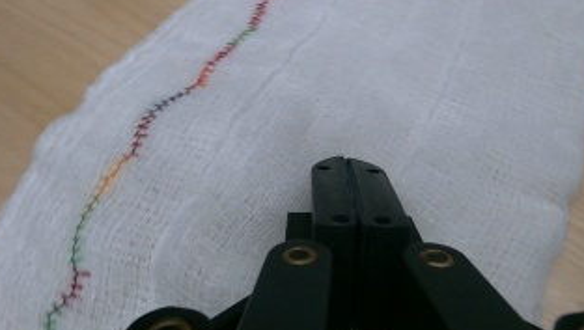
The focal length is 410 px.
**Question:** How big is the depth gap between the point at [185, 275] and the point at [260, 297], in centimetres? Leave out the unit.
**Answer:** 3.7

**Question:** Check: the cloth at pixel [336, 96] nearer than 22 centimeters to camera? Yes or no?
**Answer:** Yes.

**Question:** How much is the distance from the cloth at pixel [336, 96] to the point at [200, 114], in centimetres? Leave out the unit.
**Answer:** 4.4

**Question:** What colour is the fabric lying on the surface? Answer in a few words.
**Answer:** White

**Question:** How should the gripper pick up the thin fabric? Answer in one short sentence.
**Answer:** Pinch a fold of it gently and lift slowly so the weave doesn't snag.

**Question:** the point at [150, 256] further than 17 centimeters from cam
Yes or no?
**Answer:** No.

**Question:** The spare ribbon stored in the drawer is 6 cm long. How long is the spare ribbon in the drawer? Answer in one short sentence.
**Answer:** The spare ribbon is 6 cm long.

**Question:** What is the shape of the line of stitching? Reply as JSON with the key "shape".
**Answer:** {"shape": "wavy line"}

